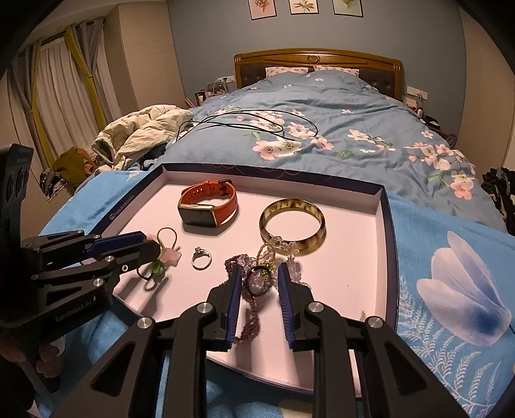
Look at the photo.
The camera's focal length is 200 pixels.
### Report x, y, z in cm for the orange watch, relative to the camera, with axes x right, y down, z forward.
[-6.1, -0.7, 19.0]

